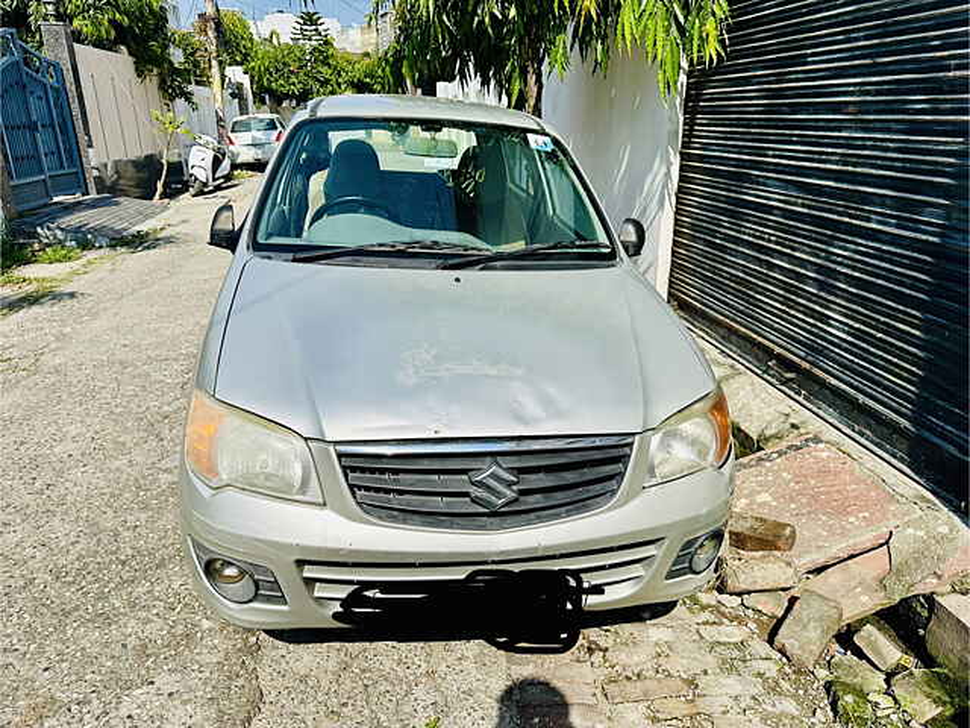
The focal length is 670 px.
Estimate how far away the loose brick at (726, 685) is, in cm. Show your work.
Endpoints: (698, 685), (760, 685)
Actual size: about 21.1 cm
Size in the image = 760 - 698 = 62 px
Depth = focal length * actual size / size in the image = 670 * 21.1 / 62 = 228.0 cm
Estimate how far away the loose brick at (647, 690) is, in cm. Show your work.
Endpoints: (604, 692), (690, 686)
Actual size: about 28.9 cm
Size in the image = sqrt((690 - 604)^2 + (692 - 686)^2) = 86 px
Depth = focal length * actual size / size in the image = 670 * 28.9 / 86 = 225.2 cm
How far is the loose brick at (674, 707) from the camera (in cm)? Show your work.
Endpoints: (650, 710), (698, 706)
Actual size: about 15.5 cm
Size in the image = sqrt((698 - 650)^2 + (710 - 706)^2) = 48 px
Depth = focal length * actual size / size in the image = 670 * 15.5 / 48 = 216.4 cm
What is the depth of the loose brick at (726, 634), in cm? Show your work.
Endpoints: (698, 633), (750, 633)
Actual size: about 19.4 cm
Size in the image = 750 - 698 = 52 px
Depth = focal length * actual size / size in the image = 670 * 19.4 / 52 = 250.0 cm
